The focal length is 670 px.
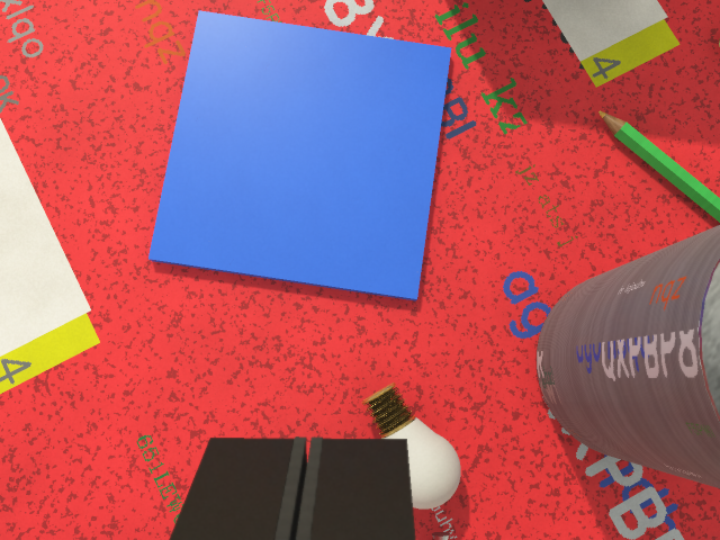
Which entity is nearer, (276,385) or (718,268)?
(718,268)

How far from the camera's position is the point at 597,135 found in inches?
10.17

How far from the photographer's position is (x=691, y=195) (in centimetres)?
25.0

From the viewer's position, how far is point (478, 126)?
258mm

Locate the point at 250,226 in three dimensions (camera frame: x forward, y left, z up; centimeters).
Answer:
(24.5, 4.0, 1.6)

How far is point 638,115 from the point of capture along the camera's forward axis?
26.0 centimetres

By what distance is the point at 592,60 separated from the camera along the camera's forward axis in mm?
263

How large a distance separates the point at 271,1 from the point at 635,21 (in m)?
0.145

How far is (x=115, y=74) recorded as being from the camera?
259 millimetres

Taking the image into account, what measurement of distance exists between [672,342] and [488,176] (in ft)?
0.418

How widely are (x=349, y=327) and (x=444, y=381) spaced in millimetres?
40

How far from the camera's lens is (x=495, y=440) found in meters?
0.239

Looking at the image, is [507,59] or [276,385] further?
[507,59]

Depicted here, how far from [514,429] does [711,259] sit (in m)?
0.122

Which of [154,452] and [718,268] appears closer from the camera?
[718,268]

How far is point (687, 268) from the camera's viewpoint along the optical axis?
0.470 ft

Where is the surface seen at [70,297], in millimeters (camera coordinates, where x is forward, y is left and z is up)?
(245, 106, -10)
